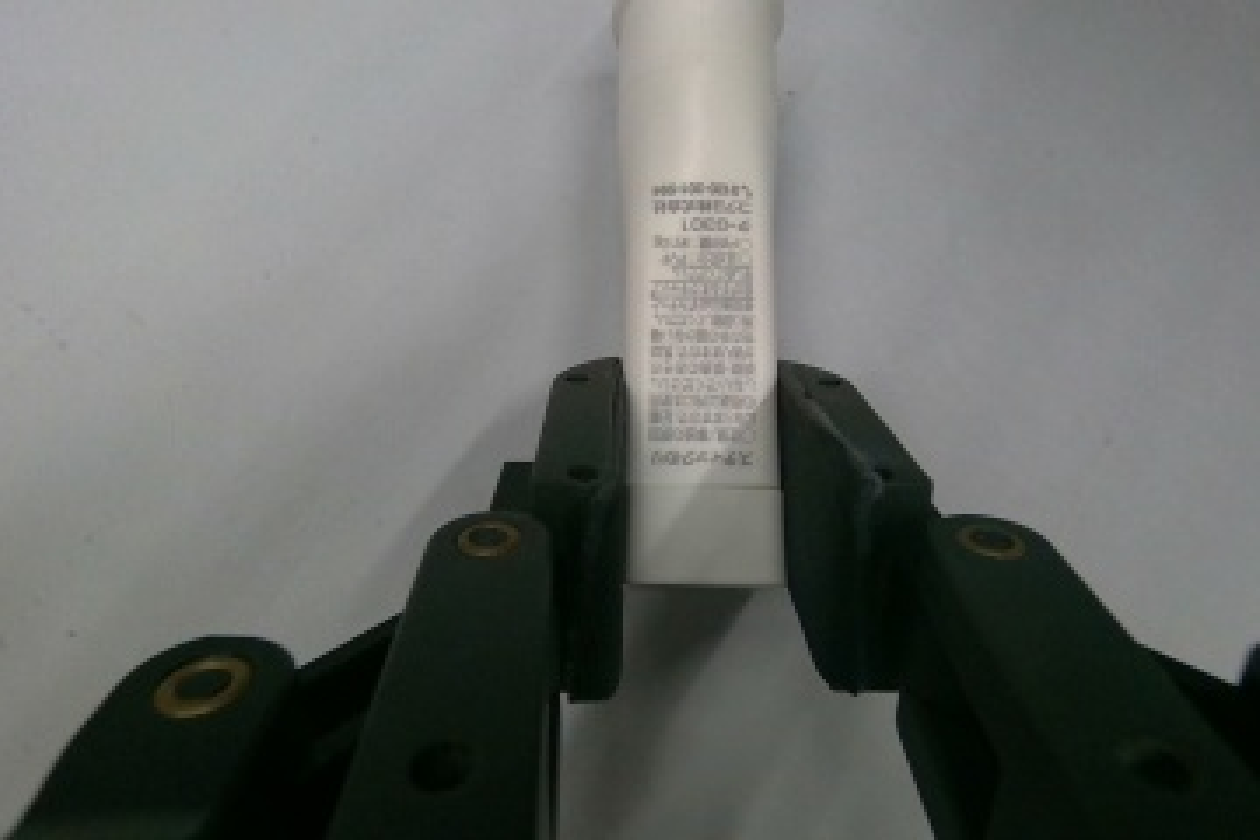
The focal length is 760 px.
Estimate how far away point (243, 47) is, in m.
0.124
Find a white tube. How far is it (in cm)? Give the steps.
Position in the image: (698, 96)
Edge pixels: (628, 293), (771, 293)
Span in pixels = 771 - 628 = 143 px
Real span ≈ 1.7 cm
Depth = focal length · real span / span in pixels = 760 · 1.7 / 143 = 9.0 cm
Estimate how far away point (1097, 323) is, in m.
0.128
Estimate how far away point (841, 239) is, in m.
0.127
